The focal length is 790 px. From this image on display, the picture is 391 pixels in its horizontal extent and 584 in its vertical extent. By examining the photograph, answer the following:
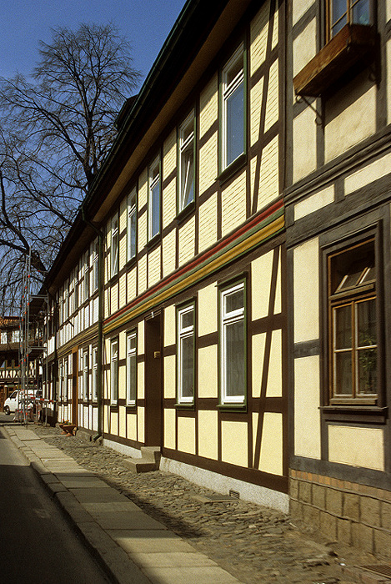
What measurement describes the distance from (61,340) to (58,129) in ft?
28.7

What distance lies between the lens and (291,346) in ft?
25.7

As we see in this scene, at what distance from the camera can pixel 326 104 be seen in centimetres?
736

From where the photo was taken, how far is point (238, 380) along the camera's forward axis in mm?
9836

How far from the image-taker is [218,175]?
10602mm

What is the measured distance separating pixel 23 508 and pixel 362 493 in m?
4.80

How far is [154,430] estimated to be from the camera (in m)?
15.0

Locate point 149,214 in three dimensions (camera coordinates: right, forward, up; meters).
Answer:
(-0.90, 15.39, 1.51)

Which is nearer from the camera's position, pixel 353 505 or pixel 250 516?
pixel 353 505

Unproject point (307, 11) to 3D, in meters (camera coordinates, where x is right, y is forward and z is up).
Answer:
(1.12, 7.87, 2.81)

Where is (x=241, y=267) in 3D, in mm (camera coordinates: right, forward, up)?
(562, 9648, 302)

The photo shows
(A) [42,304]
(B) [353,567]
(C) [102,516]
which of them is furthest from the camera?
(A) [42,304]

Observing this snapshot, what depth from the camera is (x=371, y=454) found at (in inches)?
244

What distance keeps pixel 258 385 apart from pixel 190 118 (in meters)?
5.37

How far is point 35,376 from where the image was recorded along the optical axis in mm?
45656

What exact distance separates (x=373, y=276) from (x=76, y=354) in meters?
22.1

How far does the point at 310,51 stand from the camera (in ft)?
25.5

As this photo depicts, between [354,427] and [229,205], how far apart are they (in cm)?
446

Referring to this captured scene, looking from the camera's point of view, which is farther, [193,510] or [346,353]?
[193,510]

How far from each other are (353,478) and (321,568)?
0.86m

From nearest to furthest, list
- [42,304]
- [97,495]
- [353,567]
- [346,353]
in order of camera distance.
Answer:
[353,567] → [346,353] → [97,495] → [42,304]

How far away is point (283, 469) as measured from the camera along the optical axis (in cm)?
800

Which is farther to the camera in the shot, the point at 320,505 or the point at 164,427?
the point at 164,427
